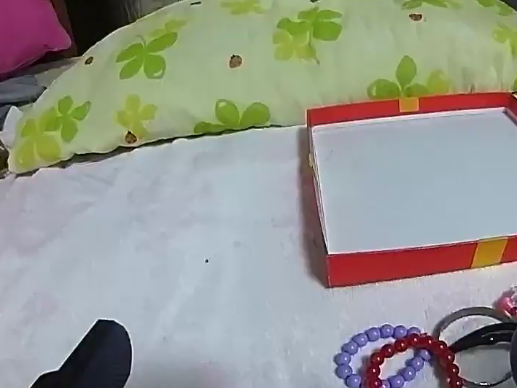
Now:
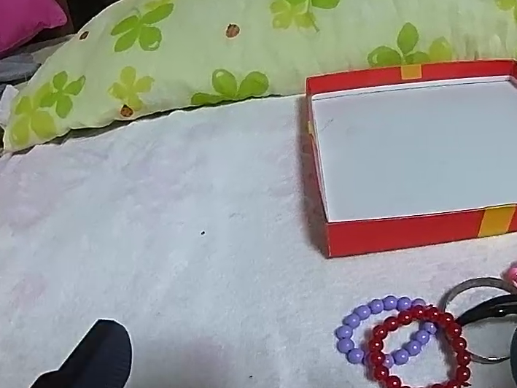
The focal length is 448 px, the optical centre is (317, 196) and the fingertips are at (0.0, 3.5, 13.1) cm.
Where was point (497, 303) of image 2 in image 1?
[489, 332]
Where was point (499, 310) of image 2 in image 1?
[490, 338]
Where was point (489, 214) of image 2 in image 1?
[483, 245]
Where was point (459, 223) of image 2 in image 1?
[454, 254]
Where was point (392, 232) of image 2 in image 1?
[390, 263]
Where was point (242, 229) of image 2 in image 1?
[246, 258]
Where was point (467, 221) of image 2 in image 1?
[461, 252]
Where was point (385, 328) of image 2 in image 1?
[381, 355]
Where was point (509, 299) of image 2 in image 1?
[500, 327]
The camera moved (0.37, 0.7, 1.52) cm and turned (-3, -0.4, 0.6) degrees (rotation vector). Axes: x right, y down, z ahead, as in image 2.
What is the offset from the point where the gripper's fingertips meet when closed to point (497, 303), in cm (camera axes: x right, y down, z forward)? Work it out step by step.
In image 1: (489, 332)
Lens distortion: too large to triangulate
Estimated depth ~ 26.7 cm
Right of the camera ~ 11.6 cm
Down from the camera ~ 7.0 cm
Offset = (right, down, depth) - fingertips = (11.6, 7.0, 26.7) - (0.0, 3.5, 13.1) = (11.6, 3.5, 13.6) cm
Would the fingertips close on that exact spot? no
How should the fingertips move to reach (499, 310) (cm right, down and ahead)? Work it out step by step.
In image 1: (490, 338)
Lens distortion: too large to triangulate
Estimated depth ~ 26.6 cm
Right of the camera ~ 11.7 cm
Down from the camera ~ 7.4 cm
Offset = (right, down, depth) - fingertips = (11.7, 7.4, 26.6) - (0.0, 3.5, 13.1) = (11.7, 3.9, 13.5) cm
Would the fingertips close on that exact spot? no
